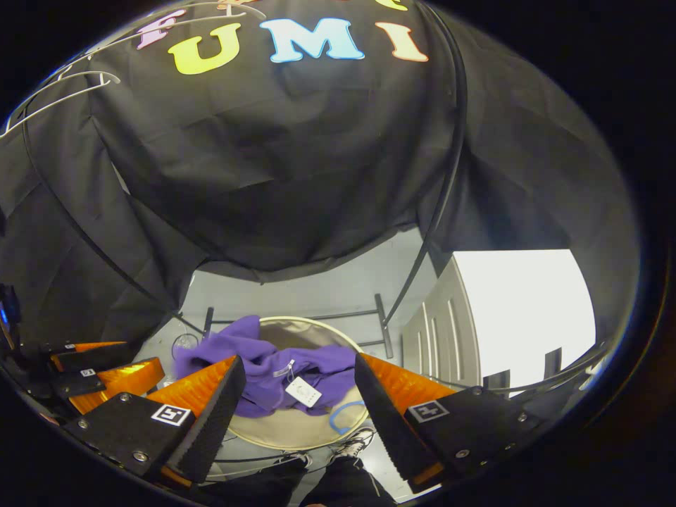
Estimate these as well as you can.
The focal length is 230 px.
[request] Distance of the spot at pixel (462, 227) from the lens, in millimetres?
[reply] around 1000 millimetres
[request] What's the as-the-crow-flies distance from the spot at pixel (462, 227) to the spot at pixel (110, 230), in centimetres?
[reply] around 157.2 centimetres
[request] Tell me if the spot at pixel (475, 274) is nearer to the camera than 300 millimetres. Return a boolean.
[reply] false
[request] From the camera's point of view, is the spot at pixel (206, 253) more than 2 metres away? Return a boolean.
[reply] false
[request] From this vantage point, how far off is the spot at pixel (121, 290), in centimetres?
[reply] around 62.0 centimetres
